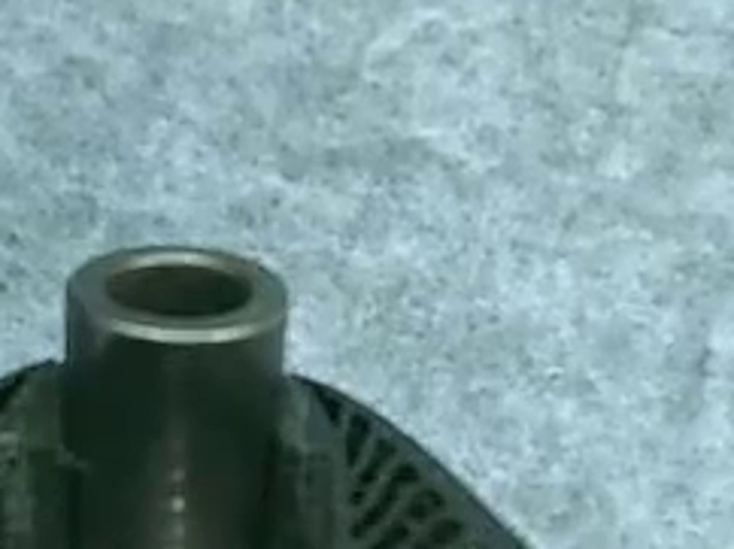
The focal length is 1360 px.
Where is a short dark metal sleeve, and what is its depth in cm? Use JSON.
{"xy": [171, 374], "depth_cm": 10.8}
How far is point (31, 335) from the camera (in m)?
0.15
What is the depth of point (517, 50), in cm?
15.8
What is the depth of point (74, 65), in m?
0.16
